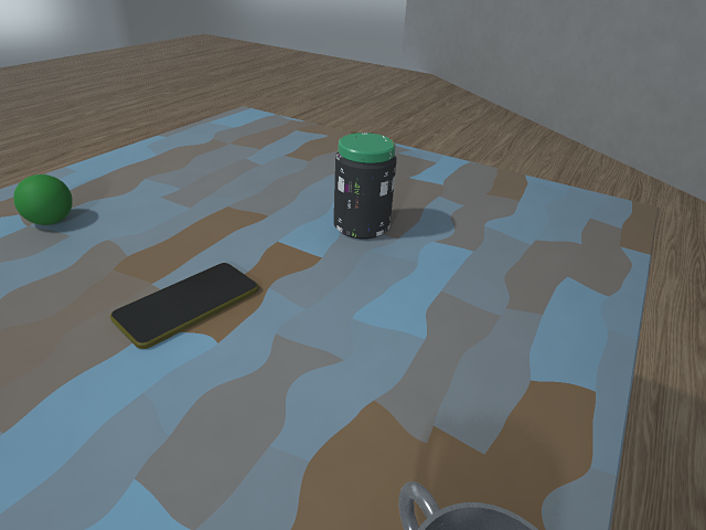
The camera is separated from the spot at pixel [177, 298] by 544 millimeters.
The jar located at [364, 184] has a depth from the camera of 634 millimeters.
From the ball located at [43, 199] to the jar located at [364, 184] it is 408 millimeters.
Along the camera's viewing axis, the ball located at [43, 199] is 635 millimeters out.
